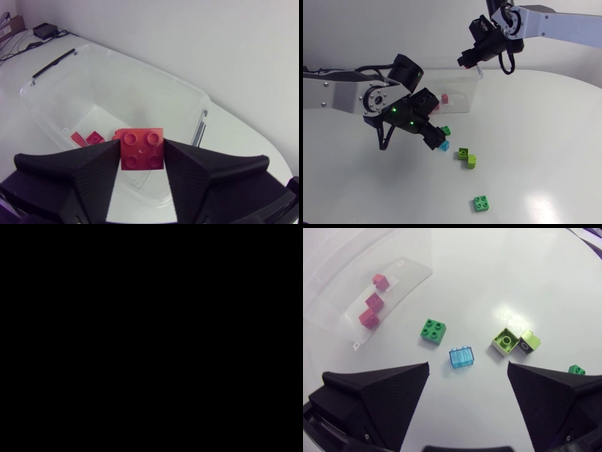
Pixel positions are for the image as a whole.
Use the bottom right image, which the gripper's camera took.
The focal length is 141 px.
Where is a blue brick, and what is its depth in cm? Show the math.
Pixel: (462, 356)
Edge pixels: (449, 359), (472, 354)
Span in pixels = √((472 − 449)² + (359 − 354)²) = 24 px
True span ≈ 3.2 cm
Distance = focal length × true span ÷ span in pixels = 141 × 3.2 ÷ 24 = 18.8 cm
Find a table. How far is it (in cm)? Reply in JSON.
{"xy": [555, 296], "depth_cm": 27.6}
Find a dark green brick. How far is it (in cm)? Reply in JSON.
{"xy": [434, 330], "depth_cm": 21.9}
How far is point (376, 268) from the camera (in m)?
0.160
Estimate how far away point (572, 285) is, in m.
0.297
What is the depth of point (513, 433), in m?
0.169
